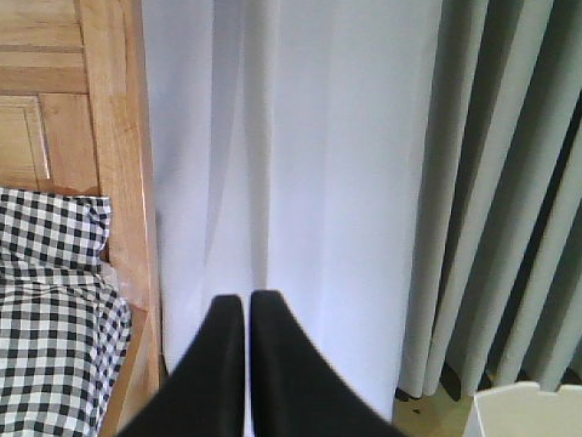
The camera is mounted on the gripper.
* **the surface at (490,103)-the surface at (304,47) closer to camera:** the surface at (304,47)
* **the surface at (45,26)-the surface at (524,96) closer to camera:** the surface at (45,26)
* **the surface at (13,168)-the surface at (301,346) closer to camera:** the surface at (301,346)
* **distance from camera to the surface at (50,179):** 789 mm
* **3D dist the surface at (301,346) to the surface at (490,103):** 941 mm
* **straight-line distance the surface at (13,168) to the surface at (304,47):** 421 mm
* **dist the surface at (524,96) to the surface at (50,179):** 720 mm
